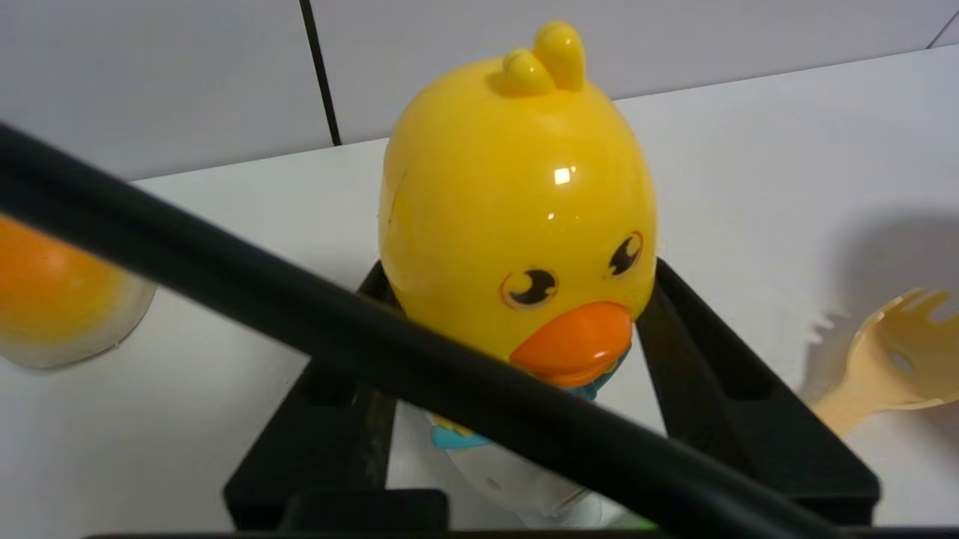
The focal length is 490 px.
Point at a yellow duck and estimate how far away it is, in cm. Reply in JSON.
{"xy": [509, 180], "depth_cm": 7.4}
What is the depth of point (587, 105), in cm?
7.9
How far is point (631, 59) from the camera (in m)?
0.267
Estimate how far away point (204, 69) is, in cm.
20.3
